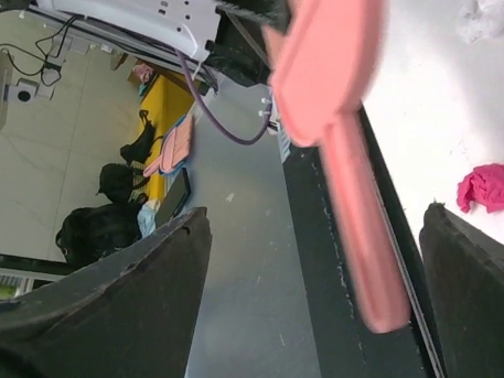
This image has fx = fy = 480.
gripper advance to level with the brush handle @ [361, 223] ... 0.009 m
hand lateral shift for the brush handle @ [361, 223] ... Right: 0.016 m
